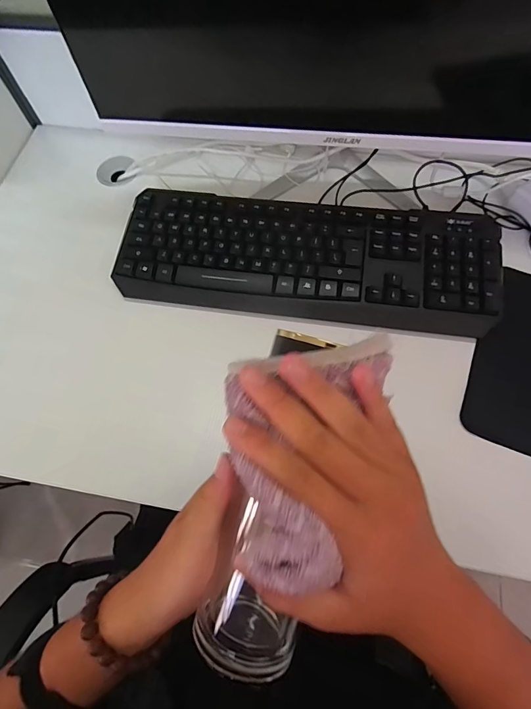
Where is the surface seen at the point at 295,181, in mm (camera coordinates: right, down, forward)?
(40, -235, 517)

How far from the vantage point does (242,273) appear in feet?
1.43

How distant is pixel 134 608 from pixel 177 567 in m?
0.04

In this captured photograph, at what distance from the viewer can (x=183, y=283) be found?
0.44 metres

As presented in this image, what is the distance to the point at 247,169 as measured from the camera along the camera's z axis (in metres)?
0.53

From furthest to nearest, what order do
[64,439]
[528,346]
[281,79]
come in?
[281,79]
[64,439]
[528,346]

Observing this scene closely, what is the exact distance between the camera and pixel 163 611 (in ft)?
0.73

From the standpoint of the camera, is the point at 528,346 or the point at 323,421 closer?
the point at 323,421

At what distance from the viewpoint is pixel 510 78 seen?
583 millimetres

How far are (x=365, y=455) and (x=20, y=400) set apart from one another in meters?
0.60

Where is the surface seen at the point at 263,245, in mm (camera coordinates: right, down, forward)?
(-3, -127, 444)

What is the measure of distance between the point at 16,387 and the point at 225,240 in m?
0.41

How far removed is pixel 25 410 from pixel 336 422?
23.64 inches

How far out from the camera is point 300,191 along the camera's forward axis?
1.682 ft

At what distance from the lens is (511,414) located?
0.37 metres

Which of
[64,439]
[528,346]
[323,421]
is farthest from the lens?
[64,439]

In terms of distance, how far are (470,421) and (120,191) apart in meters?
0.53

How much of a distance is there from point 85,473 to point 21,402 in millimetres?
176

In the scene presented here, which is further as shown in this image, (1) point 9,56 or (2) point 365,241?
(1) point 9,56

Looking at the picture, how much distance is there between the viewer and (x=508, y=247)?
0.46 metres

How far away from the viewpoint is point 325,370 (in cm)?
19.7

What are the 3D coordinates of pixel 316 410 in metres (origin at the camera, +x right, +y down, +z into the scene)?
(0.025, 0.027, 0.187)

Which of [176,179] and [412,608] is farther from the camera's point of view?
[176,179]
